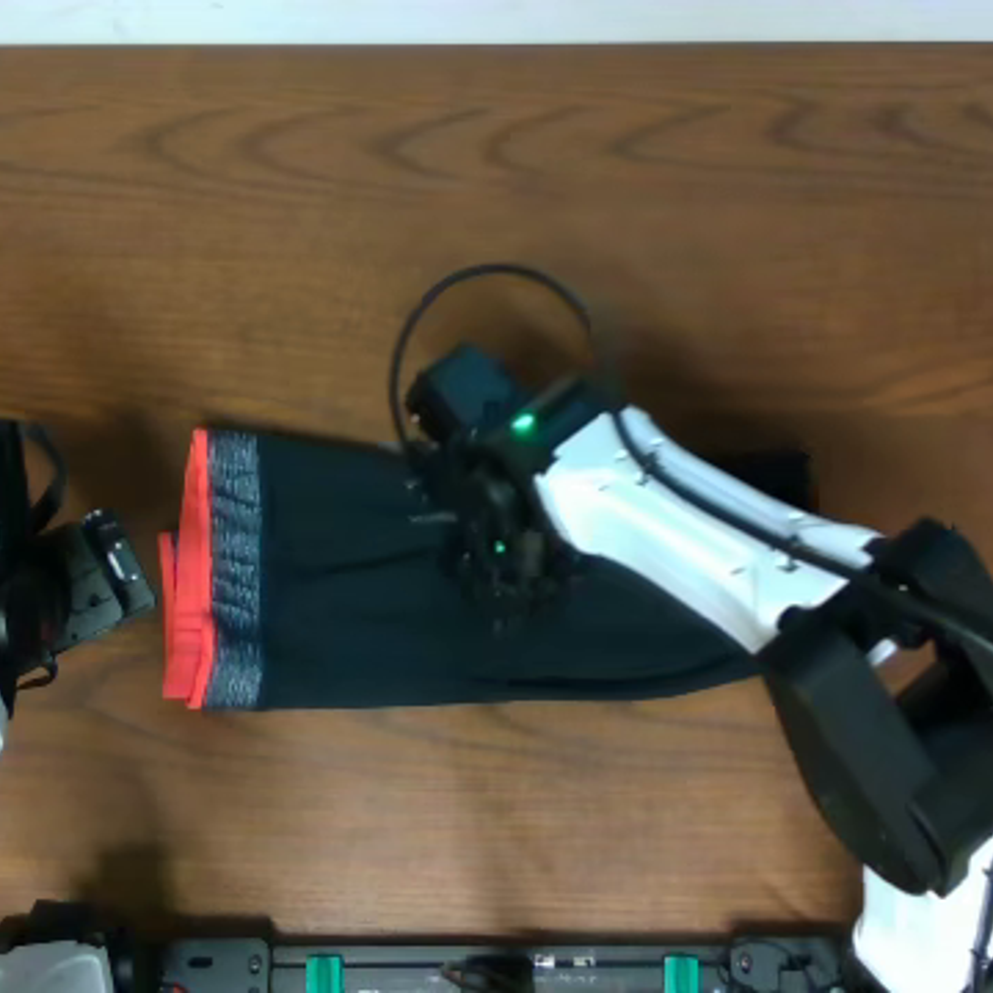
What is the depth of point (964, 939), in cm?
59.4
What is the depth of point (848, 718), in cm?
46.9
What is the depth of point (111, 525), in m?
0.75
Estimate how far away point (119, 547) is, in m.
0.75
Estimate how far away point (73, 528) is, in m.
0.73
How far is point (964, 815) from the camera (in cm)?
48.4
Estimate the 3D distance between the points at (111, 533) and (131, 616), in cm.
5.1
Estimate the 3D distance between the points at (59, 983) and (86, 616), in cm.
19.8
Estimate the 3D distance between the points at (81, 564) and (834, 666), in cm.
43.5
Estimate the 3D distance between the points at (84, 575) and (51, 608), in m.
0.06
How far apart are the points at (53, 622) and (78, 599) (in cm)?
4.3
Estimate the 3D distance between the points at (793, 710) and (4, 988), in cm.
41.6
